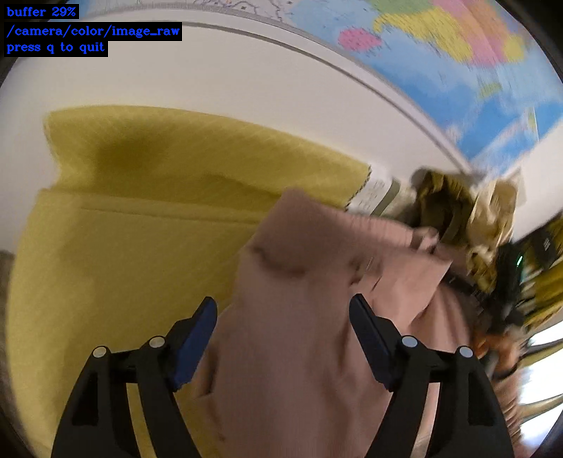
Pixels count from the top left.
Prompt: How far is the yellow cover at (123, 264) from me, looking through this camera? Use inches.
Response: 5.7in

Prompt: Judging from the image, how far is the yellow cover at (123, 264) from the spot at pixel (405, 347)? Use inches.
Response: 7.6in

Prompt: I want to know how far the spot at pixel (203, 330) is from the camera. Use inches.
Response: 3.6in

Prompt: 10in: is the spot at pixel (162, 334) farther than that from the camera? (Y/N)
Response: N

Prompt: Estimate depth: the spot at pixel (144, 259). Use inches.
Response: 6.1in

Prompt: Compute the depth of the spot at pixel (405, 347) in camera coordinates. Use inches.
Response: 2.6in

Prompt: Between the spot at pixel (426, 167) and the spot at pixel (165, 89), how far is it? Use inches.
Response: 14.3in

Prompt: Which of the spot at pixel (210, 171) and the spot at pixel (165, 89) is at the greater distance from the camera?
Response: the spot at pixel (210, 171)

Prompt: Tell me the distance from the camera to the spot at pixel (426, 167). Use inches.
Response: 10.7in

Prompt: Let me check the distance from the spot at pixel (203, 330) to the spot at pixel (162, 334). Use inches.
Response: 3.0in

